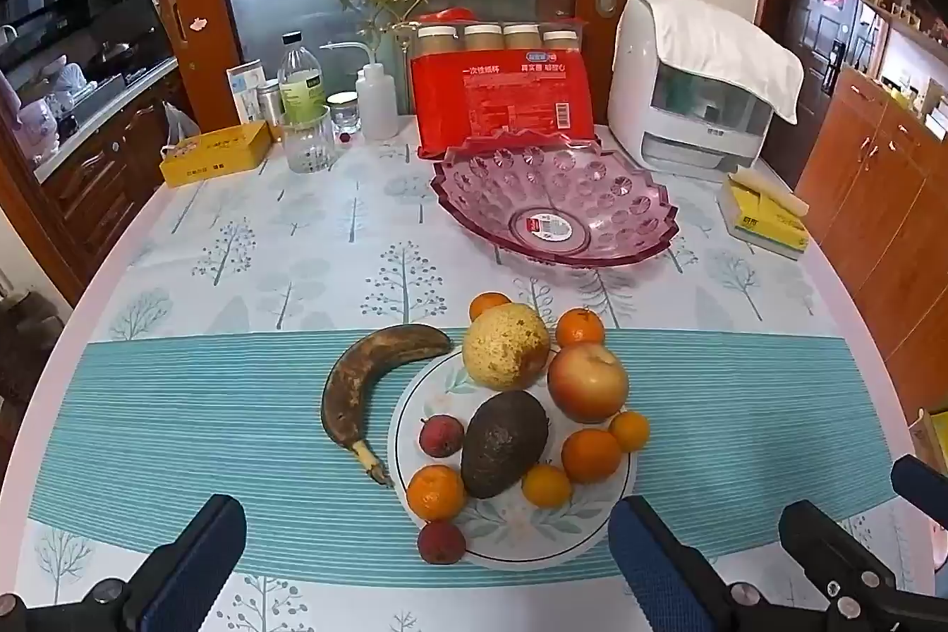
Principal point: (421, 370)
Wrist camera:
(1) how far is the yellow pear from the camera along each axis (x right, y up, z backward)? give three numbers in mm.
Solution: (63, 22, -317)
(2) Provide the 3D position vector of the apple in the camera's frame, axes x right, y up, z backward, in mm.
Solution: (124, -4, -308)
(3) Report the vector from the camera to the dark avocado as three numbers in mm, with axes x right, y up, z backward.
Solution: (57, -46, -293)
(4) Where would the brown banana be in the camera's coordinate system (x right, y up, z backward)? Give x, y, z in mm.
Solution: (-46, -2, -353)
